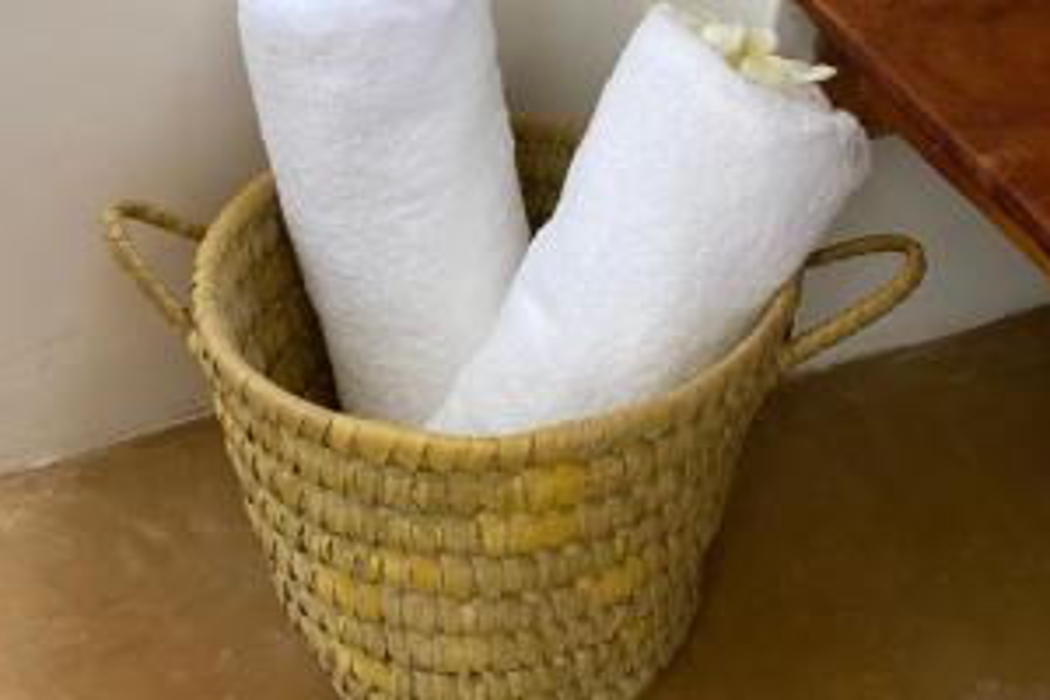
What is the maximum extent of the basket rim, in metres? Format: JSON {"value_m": 0.285}
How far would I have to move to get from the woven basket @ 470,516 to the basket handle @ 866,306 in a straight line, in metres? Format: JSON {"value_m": 0.233}
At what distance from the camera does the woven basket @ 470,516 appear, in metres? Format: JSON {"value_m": 1.115}
